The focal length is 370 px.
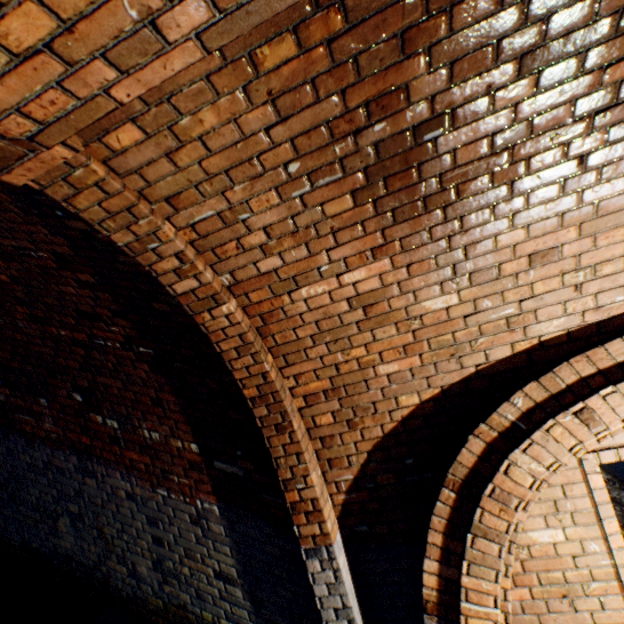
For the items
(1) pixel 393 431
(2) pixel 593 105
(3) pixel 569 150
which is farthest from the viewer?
(1) pixel 393 431

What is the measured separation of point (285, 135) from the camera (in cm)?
151

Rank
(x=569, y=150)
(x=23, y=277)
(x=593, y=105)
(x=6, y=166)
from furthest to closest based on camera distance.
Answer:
(x=23, y=277)
(x=569, y=150)
(x=593, y=105)
(x=6, y=166)

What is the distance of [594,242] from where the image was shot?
6.76 feet

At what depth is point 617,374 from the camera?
2169 mm

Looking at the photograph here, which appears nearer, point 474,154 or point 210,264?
point 474,154

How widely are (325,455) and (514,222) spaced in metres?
1.99

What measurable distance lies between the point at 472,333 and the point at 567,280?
566 millimetres

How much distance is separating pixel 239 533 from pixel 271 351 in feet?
5.63

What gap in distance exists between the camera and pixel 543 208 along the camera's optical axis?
1.95 metres

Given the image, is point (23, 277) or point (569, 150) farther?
point (23, 277)

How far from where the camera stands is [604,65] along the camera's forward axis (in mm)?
1502

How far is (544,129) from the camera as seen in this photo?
1.67 m

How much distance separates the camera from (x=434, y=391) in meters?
2.53

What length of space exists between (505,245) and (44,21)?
6.84 feet

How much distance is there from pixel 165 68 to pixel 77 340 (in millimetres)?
2836

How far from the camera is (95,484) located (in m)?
3.36

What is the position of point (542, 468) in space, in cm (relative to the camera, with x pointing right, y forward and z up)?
(135, 219, -93)

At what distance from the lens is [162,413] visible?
3.11 m

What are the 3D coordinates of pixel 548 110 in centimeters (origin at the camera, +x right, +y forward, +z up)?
(96, 161, 82)

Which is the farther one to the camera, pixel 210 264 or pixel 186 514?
pixel 186 514

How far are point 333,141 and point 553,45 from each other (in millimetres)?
821

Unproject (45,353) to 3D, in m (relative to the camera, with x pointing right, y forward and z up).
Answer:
(-2.57, 3.35, -0.41)
